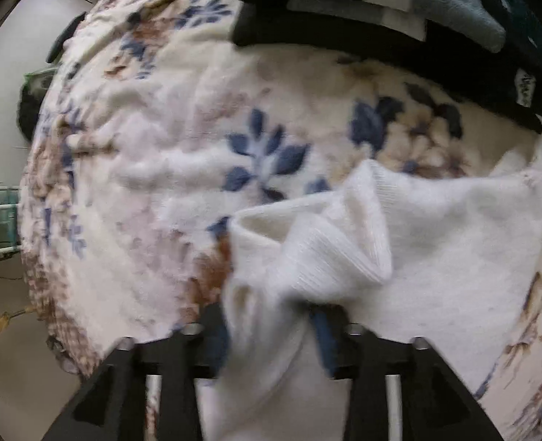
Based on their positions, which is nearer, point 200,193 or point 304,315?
point 304,315

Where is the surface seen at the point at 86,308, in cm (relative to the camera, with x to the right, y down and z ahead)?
(-21.0, 9.7, 17.8)

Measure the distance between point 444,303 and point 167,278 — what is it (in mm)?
176

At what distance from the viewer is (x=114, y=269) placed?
159 mm

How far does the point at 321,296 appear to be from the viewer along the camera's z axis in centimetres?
8.0

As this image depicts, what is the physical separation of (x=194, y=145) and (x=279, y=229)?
0.283 ft

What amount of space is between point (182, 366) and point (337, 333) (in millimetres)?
53

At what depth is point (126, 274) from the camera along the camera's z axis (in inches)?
6.12

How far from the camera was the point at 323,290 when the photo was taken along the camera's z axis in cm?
7.9

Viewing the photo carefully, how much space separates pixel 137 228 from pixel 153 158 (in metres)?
0.053

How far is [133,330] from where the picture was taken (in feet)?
0.519

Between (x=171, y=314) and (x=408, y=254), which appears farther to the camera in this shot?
(x=171, y=314)

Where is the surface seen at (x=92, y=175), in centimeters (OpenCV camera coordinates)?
(-17.3, -4.5, 16.6)

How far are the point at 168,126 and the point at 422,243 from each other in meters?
0.185

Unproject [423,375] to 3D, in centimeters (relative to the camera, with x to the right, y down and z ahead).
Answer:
(4.6, 4.6, 4.4)

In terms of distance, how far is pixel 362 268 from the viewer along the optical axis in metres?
0.078

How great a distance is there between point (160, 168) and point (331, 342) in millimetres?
148

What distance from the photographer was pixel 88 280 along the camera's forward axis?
0.173m

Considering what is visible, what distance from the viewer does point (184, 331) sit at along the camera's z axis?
6.9cm

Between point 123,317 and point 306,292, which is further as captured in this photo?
point 123,317

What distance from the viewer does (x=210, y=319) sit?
0.257 feet
